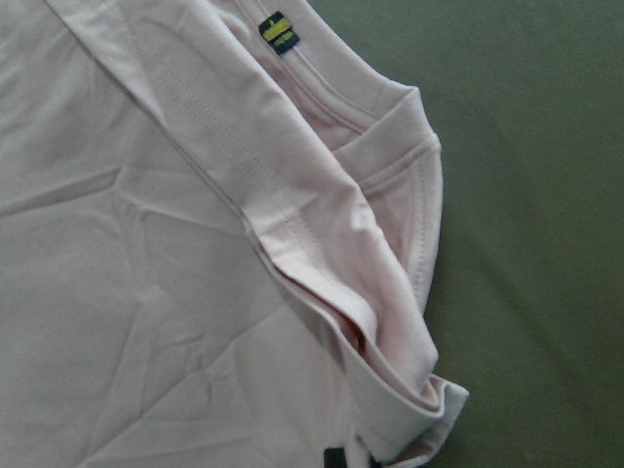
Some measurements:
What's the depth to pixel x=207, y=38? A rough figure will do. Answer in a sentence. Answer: The distance between the camera and pixel x=207, y=38 comes out to 19 centimeters.
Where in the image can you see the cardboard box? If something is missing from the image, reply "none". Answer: none
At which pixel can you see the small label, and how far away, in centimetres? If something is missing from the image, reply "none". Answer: x=280, y=32, 19 centimeters
